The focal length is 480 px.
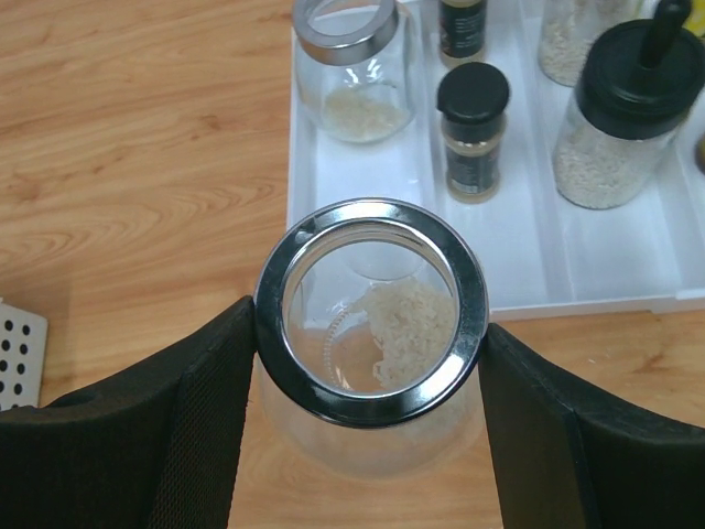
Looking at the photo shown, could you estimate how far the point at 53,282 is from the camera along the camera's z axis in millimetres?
417

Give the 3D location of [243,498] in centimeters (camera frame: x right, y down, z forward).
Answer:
(-2.5, 5.4, 10.9)

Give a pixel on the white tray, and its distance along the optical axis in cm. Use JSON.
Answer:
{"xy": [613, 259], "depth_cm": 31.5}

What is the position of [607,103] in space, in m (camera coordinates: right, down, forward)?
(0.134, -0.085, 0.240)

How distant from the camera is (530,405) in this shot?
0.095 m

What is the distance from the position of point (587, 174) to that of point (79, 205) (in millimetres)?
420

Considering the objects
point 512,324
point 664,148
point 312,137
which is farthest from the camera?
point 312,137

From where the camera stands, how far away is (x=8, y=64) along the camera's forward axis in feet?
1.724

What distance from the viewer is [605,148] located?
10.46 inches

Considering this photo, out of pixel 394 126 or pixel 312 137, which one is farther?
pixel 312 137

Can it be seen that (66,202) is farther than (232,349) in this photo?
Yes

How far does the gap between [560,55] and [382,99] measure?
13.9 centimetres

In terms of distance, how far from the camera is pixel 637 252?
313 mm

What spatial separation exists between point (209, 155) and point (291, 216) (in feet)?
0.439

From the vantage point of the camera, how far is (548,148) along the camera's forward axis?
0.345 m

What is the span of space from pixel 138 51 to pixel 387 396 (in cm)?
49.6

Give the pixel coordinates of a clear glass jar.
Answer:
[392, 298]

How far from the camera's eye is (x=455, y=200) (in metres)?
0.354

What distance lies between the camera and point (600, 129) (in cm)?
25.4
